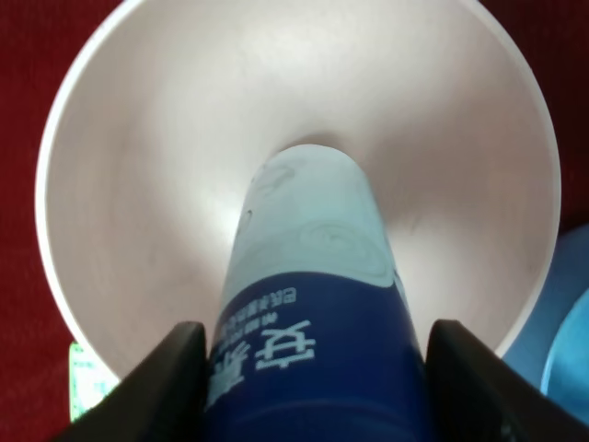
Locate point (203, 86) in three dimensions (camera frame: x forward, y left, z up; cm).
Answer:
(21.0, 3.4, 5.0)

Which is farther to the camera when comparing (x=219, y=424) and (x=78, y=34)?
(x=78, y=34)

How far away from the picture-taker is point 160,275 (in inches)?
8.00

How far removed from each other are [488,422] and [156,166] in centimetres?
15.8

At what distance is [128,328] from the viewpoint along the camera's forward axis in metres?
0.177

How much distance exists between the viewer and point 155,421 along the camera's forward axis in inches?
3.04

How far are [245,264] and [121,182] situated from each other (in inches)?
3.44

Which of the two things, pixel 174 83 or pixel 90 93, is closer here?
pixel 90 93

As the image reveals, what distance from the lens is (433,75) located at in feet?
0.663

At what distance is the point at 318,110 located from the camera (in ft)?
0.740

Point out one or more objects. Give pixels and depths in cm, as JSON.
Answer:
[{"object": "bottle", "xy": [309, 275], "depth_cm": 11.1}, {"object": "bowl", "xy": [139, 184], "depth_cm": 20.1}]

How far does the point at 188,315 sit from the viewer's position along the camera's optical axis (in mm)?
206

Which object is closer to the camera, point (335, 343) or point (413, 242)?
point (335, 343)

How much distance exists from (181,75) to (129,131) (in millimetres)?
28

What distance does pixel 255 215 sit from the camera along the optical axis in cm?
14.0

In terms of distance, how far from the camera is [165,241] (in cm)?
21.3

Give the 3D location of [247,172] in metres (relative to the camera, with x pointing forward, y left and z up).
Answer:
(0.229, 0.019, 0.019)
